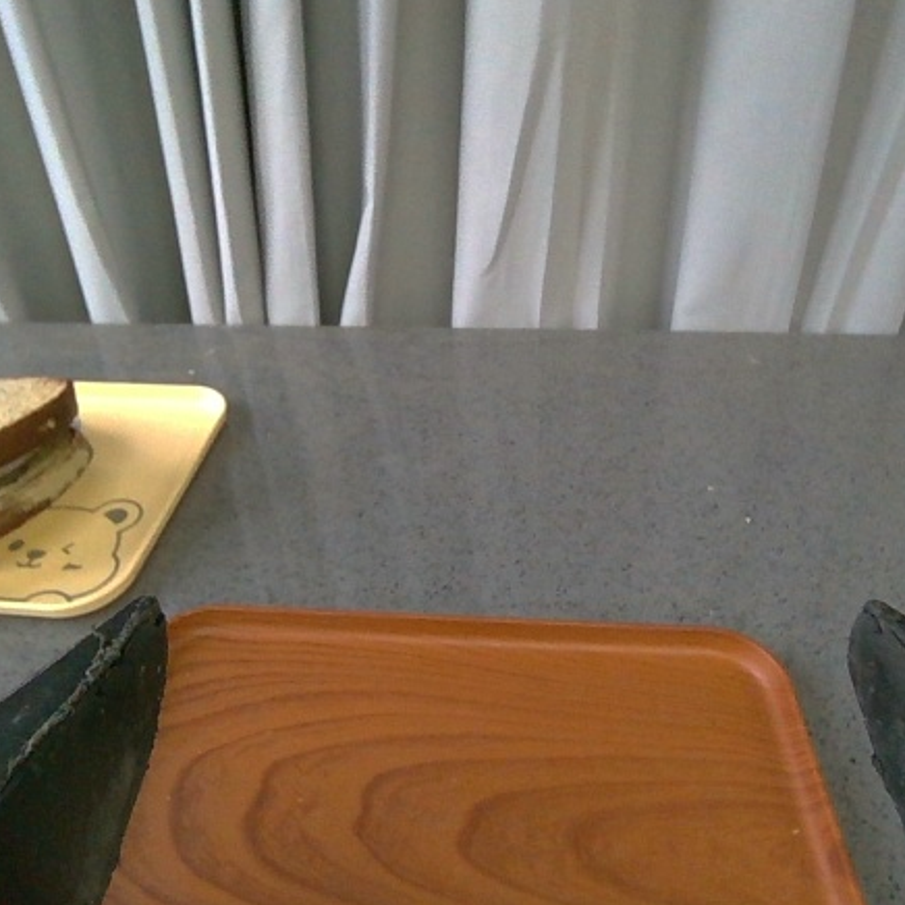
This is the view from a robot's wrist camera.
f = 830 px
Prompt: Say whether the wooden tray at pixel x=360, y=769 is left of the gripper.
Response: Yes

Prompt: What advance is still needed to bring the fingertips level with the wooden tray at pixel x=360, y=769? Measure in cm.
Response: 15.7 centimetres

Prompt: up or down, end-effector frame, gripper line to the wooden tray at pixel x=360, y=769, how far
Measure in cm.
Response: 22.8 centimetres down

